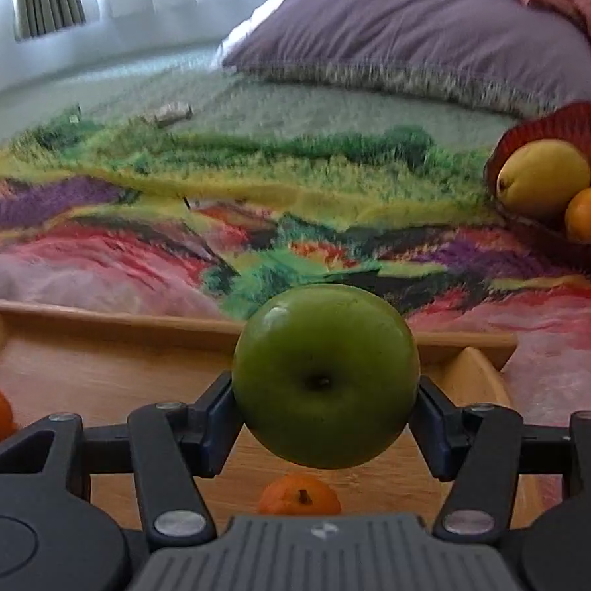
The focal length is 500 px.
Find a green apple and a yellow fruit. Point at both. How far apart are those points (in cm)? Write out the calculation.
Green apple: at (326, 368), depth: about 11.1 cm
Yellow fruit: at (544, 173), depth: about 37.1 cm
Gap in the image plane: about 20.1 cm
Depth gap = 37.1 - 11.1 = 26.0 cm
Straight-line distance = sqrt(gap in the image plane^2 + depth gap^2) = sqrt(20.1^2 + 26.0^2) = 32.9 cm
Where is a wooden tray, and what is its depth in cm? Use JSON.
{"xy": [51, 359], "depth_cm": 28.9}
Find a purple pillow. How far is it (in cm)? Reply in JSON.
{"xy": [400, 24], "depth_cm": 73.2}
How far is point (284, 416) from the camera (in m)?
0.113
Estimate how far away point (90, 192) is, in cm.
49.6
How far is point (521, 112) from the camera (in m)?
0.657
